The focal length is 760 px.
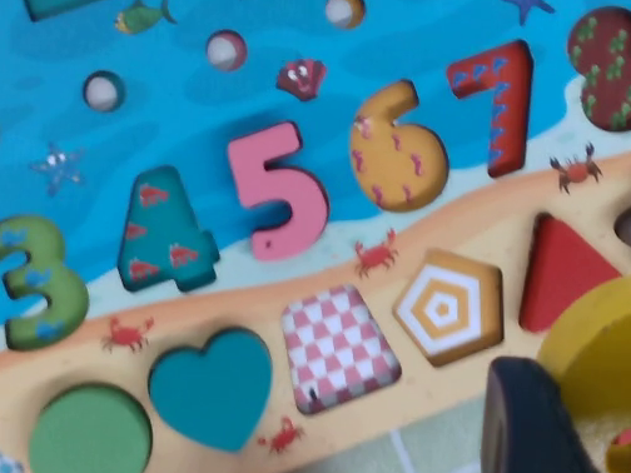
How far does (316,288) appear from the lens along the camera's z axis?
0.234 meters

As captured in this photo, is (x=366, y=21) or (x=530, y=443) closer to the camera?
(x=530, y=443)

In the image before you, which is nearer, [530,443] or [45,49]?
[530,443]

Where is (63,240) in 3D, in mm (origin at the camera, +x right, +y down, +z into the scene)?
(-74, 1, 230)

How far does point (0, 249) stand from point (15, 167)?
0.97 inches

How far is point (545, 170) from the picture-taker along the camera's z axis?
0.772 ft

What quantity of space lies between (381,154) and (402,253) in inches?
1.23

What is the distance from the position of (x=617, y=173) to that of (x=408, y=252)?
71 mm

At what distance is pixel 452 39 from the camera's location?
0.232 m

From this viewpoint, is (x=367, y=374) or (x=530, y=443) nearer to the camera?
(x=530, y=443)

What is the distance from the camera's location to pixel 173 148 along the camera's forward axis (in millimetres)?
228

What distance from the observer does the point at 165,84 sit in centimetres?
22.7

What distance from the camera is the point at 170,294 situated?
232mm

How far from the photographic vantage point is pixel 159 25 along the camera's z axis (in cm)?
22.7

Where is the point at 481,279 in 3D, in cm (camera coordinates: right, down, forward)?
(5.2, 1.4, 23.7)

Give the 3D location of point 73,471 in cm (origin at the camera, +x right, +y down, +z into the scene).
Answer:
(-7.2, 7.0, 23.2)

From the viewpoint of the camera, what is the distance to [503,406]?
9.6 centimetres

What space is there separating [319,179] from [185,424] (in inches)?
3.35

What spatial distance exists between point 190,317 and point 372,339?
5.6 cm

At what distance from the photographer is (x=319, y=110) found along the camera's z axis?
0.754 feet

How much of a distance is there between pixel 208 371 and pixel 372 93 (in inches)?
3.86
